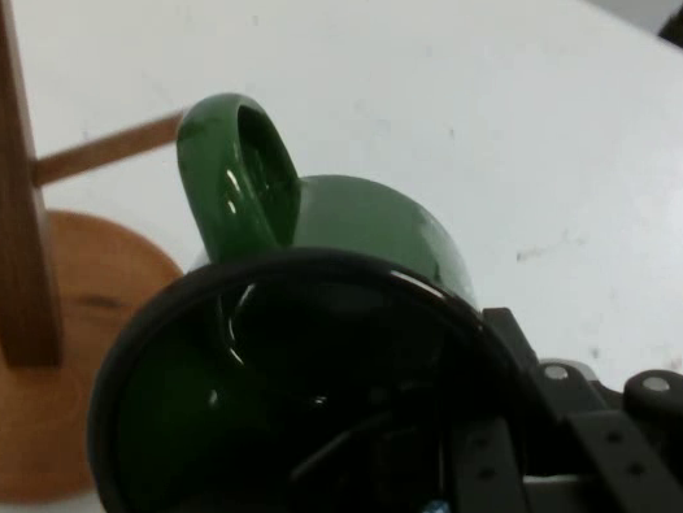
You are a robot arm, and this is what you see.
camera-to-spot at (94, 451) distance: 15 cm
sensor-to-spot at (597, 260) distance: 47 cm
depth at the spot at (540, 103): 54 cm
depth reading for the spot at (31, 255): 28 cm
